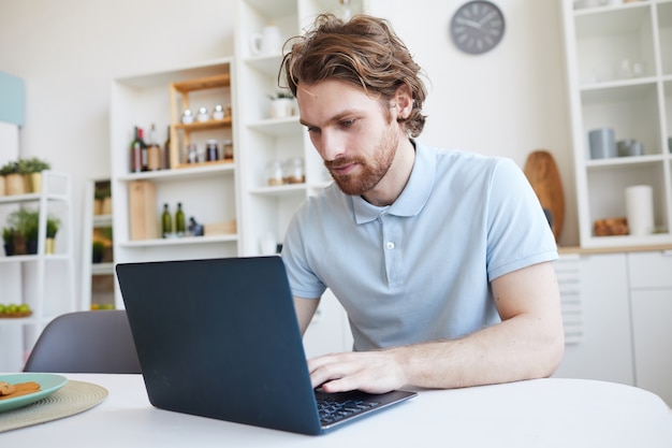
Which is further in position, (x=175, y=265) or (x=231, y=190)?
(x=231, y=190)

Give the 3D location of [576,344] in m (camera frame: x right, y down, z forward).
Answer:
(1.14, 0.57, 2.96)

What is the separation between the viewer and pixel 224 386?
80cm

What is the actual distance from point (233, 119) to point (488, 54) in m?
1.51

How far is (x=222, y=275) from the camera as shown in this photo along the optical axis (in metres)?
0.74

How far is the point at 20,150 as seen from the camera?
15.0ft

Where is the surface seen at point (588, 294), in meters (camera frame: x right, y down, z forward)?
(1.20, 0.34, 2.98)

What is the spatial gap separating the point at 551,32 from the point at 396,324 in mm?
2601

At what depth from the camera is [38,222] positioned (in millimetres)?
4043

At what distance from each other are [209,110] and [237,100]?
433 millimetres

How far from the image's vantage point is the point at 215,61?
3715 mm

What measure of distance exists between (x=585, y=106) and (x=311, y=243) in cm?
243

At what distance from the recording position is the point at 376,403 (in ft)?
2.68

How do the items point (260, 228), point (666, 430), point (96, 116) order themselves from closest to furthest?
point (666, 430) → point (260, 228) → point (96, 116)

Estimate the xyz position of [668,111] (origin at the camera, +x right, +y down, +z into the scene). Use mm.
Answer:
(1721, -584, 3238)

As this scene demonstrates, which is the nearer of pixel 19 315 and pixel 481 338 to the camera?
pixel 481 338

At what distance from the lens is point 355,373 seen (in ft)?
2.87

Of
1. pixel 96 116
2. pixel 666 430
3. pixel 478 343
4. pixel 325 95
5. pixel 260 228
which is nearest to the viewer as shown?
pixel 666 430

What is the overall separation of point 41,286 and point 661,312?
3459 mm

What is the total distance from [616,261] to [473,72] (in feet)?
4.29

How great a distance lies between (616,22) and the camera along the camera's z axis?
10.4ft

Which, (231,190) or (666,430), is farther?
(231,190)

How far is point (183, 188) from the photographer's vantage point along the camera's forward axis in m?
4.11
